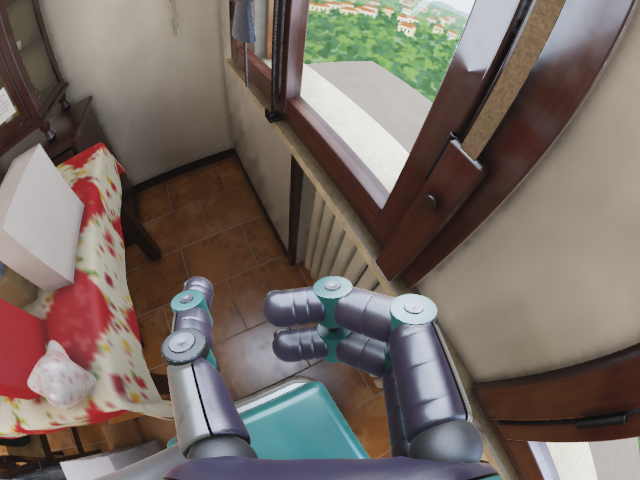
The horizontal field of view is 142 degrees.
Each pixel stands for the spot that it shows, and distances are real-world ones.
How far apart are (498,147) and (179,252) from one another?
1559 millimetres

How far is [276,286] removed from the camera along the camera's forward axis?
1356mm

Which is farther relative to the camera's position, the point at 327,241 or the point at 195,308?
the point at 327,241

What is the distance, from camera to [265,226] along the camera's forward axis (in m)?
1.54

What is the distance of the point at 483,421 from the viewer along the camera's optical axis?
1.123 feet

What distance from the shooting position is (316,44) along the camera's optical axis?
22.15 m

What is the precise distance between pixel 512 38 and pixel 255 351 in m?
1.36

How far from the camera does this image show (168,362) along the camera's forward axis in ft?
0.21

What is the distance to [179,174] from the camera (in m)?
1.67

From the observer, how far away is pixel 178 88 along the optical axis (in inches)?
45.88

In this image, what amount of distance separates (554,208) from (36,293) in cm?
108.5

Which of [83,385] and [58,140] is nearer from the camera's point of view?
[83,385]

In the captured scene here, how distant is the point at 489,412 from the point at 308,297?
50.7 cm

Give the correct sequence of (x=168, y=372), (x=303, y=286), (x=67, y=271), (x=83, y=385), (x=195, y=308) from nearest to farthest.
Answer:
(x=168, y=372) → (x=195, y=308) → (x=83, y=385) → (x=67, y=271) → (x=303, y=286)

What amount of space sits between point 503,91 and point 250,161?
1.42 meters

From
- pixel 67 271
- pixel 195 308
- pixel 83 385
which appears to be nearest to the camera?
pixel 195 308

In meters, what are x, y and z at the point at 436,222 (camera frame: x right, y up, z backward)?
(0.149, 0.022, -0.307)

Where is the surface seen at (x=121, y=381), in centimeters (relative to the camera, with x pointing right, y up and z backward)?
(-44.4, -31.7, -39.4)

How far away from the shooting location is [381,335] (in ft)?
0.24

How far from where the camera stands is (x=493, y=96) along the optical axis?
0.565 feet

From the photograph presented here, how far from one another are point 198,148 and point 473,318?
6.019 ft

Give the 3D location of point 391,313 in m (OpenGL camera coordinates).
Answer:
(0.021, -0.021, -0.071)

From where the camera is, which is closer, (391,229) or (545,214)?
(545,214)
